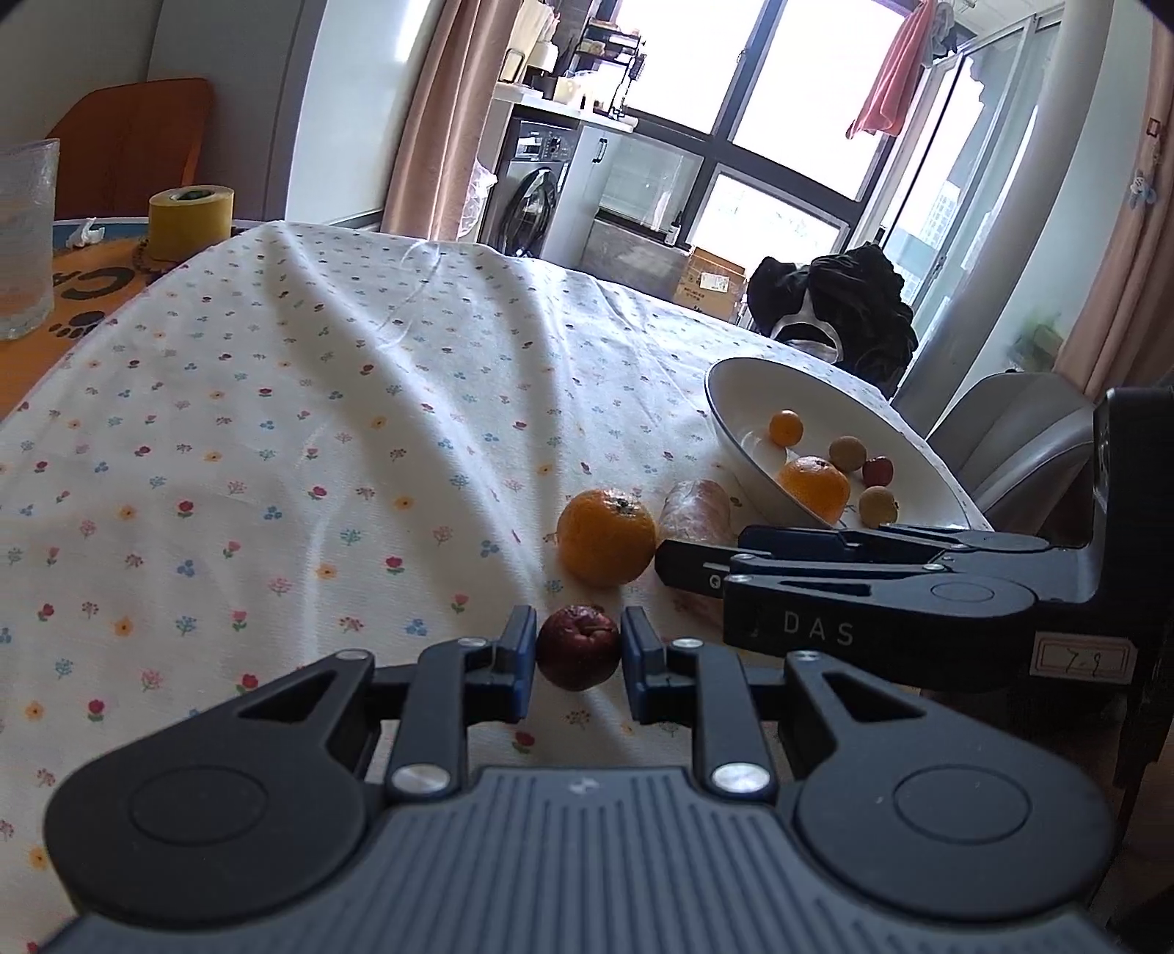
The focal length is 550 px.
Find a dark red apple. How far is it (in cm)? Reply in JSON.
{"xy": [577, 647], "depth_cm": 12.8}
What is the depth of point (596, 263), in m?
2.79
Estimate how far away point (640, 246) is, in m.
2.67
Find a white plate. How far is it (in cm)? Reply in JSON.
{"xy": [743, 389], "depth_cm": 35.5}
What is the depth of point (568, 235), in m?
2.36
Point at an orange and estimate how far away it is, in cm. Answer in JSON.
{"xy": [605, 531], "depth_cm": 20.0}
